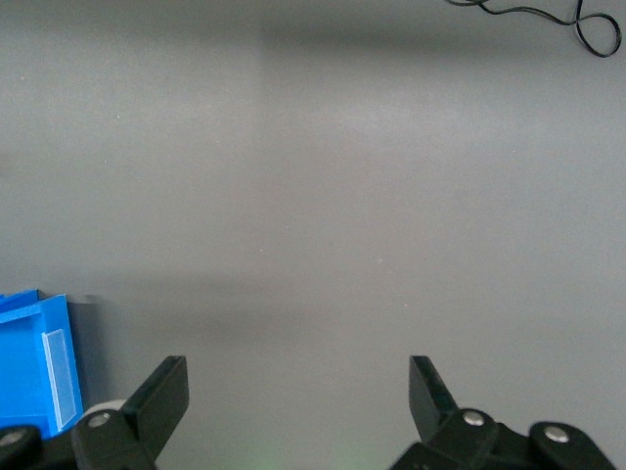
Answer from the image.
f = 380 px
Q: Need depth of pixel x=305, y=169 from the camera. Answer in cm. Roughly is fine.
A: 58
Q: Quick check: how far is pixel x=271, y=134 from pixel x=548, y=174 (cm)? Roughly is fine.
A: 43
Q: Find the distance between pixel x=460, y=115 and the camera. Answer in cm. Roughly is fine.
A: 56
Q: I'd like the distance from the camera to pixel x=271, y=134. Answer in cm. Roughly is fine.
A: 57
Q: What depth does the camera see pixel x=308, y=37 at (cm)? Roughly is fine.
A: 54
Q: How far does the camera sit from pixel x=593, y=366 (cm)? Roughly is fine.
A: 64
